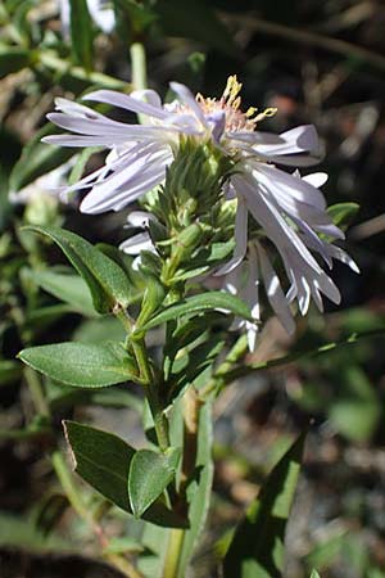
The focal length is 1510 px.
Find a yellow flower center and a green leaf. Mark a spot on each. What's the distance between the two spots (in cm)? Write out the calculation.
Yellow flower center: pixel (234, 108), depth ≈ 17.0 cm
Green leaf: pixel (111, 469), depth ≈ 16.1 cm
Difference across the image ≈ 4.2 cm
Depth difference = 17.0 − 16.1 = 0.9 cm
Straight-line distance = √(difference across the image² + depth difference²) = √(4.2² + 0.9²) = 4.3 cm
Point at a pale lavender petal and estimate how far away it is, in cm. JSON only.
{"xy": [105, 127], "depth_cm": 15.1}
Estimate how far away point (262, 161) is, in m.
0.158
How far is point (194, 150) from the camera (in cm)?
15.5
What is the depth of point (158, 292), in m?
0.153
